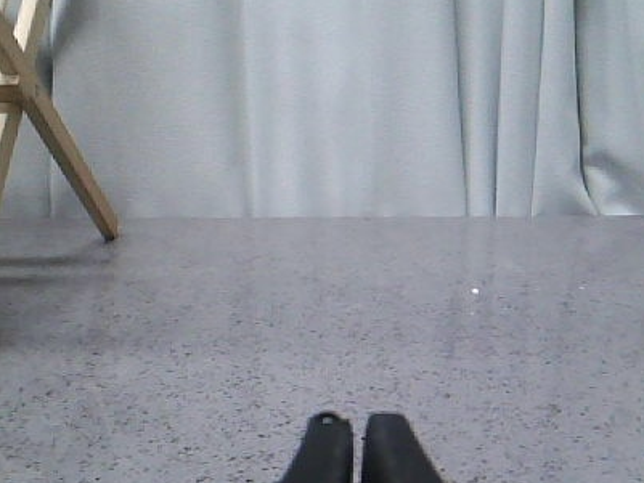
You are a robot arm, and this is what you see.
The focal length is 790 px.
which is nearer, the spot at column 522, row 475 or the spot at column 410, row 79 the spot at column 522, row 475
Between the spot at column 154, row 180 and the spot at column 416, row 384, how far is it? 0.398 m
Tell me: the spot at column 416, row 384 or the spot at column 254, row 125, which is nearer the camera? the spot at column 416, row 384
